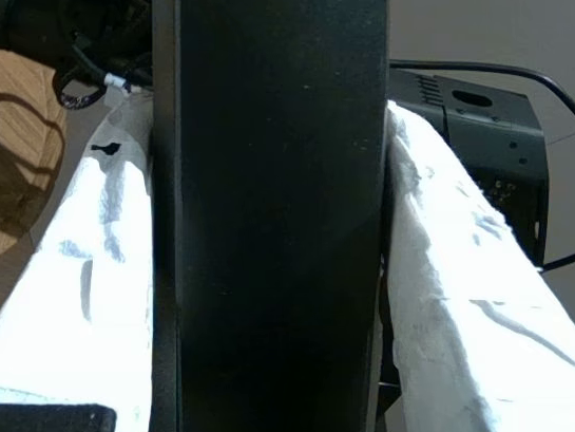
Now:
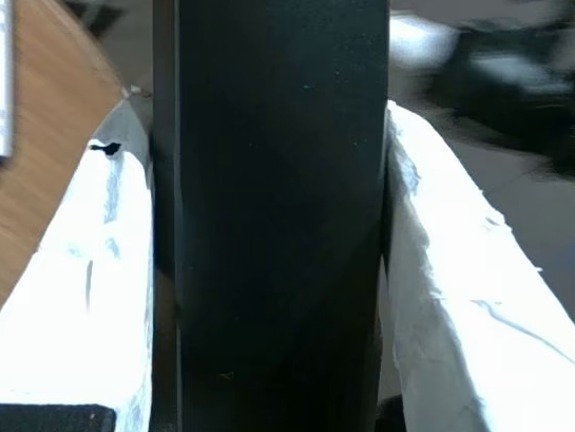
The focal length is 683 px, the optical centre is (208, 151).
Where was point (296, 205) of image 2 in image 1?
moved
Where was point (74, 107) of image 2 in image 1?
out of view
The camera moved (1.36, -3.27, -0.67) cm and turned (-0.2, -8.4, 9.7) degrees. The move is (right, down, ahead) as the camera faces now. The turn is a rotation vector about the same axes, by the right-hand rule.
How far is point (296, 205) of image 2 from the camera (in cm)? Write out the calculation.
Match in image 1: it moved, so can't triangulate
Depth ≈ 11.1 cm
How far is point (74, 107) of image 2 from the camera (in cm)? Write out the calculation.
Match in image 1: out of view, so can't triangulate
Depth ≈ 58.2 cm
